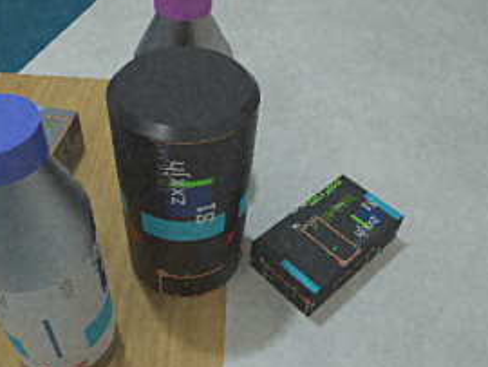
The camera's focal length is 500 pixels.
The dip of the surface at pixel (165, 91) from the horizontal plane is 0 deg.
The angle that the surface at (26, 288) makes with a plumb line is 0 deg.
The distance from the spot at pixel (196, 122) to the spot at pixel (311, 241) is 4.7 in.
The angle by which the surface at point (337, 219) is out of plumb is 90 deg.
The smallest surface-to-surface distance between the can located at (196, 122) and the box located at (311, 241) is 0.2 in.
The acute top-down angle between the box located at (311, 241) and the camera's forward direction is 41 deg.
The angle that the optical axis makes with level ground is 46 deg.
